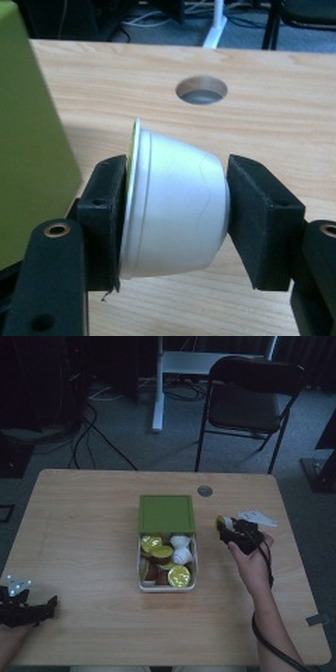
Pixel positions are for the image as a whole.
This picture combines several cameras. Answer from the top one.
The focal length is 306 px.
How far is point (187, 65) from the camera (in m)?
0.331
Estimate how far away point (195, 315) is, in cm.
16.1
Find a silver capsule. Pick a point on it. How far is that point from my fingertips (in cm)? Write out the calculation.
Where the fingertips would meet: pixel (170, 185), depth ≈ 11.2 cm
Silver capsule: pixel (175, 203), depth ≈ 8.5 cm
Forward = object depth - fingertip depth = 8.5 - 11.2 = -2.7 cm
Right of the fingertips ≈ -0.1 cm
Down from the fingertips ≈ 0.3 cm
Total distance = sqrt(forward^2 + right^2 + down^2) = sqrt((-2.7)^2 + (-0.1)^2 + 0.3^2) = 2.7 cm
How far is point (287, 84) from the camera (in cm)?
28.8
